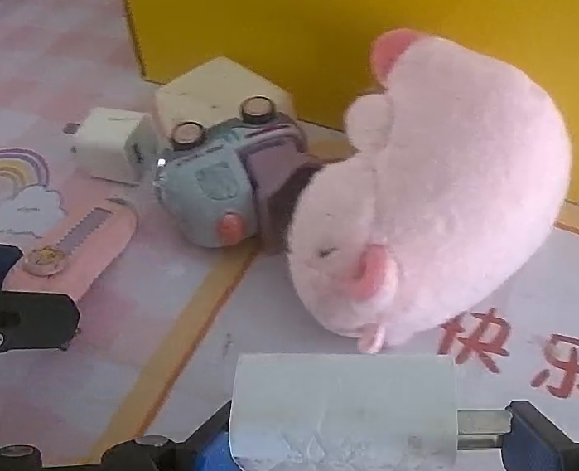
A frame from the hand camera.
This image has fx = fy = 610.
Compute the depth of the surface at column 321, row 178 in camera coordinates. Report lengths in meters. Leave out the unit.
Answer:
0.200
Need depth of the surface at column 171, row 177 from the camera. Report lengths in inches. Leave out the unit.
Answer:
8.8
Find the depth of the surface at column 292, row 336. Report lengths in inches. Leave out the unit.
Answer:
8.6
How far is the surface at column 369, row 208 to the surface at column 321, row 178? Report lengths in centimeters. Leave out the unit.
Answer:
2.4
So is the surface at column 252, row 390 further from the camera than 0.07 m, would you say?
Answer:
Yes
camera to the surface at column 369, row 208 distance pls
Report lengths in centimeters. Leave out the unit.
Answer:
18.2
